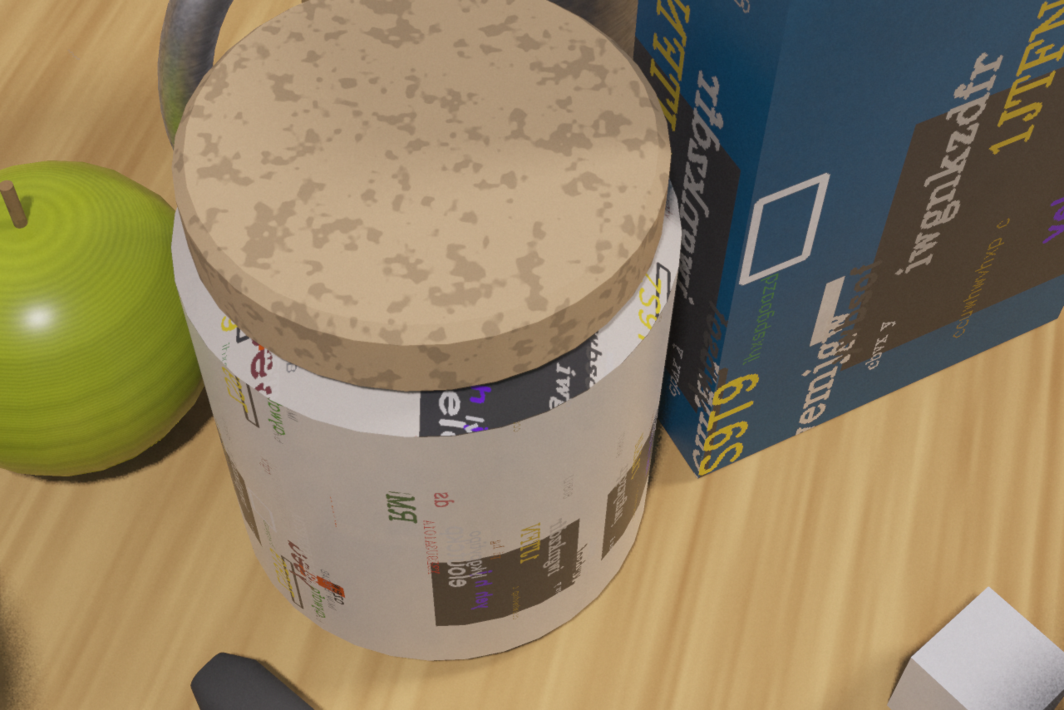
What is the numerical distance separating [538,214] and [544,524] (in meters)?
0.06

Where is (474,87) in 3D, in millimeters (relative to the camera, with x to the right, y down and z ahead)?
(-9, -41, 234)

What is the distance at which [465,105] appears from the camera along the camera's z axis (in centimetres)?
23.2

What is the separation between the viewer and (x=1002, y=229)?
292 millimetres

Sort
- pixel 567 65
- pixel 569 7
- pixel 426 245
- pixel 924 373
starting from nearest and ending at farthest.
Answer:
1. pixel 426 245
2. pixel 567 65
3. pixel 569 7
4. pixel 924 373

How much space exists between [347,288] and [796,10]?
73mm

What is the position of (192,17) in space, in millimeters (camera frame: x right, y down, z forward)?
(-59, -59, 266)

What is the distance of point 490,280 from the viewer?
0.697 feet

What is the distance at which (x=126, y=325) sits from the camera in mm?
276

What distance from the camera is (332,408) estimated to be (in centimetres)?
22.2

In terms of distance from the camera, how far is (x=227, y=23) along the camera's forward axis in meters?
0.39

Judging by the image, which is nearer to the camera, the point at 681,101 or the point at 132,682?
the point at 681,101

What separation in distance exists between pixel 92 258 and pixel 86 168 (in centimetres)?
2.5

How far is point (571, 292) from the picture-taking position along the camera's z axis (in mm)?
212

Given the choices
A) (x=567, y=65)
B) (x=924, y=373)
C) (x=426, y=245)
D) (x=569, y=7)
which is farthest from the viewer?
(x=924, y=373)

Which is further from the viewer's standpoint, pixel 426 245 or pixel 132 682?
pixel 132 682

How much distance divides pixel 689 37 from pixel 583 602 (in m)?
0.11

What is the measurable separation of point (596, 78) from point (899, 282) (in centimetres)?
8.5

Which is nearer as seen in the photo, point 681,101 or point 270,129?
point 270,129

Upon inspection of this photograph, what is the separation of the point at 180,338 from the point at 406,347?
3.60 inches

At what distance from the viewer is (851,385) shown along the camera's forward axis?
31.4cm

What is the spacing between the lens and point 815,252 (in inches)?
10.44

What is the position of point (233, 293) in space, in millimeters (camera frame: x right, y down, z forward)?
(-42, -9, 216)
